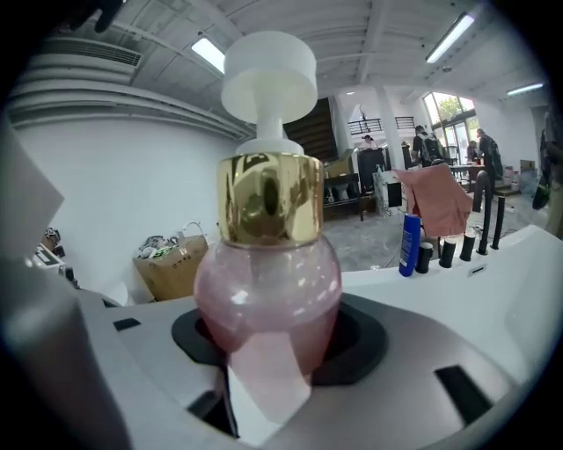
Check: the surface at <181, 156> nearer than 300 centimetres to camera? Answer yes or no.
yes
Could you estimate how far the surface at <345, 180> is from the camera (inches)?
86.3 inches
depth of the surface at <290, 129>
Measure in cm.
331.7 centimetres
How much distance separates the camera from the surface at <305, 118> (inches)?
117.7 inches
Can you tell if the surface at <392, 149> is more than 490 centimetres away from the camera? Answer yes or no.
no
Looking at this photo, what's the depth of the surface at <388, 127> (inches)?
74.7 inches
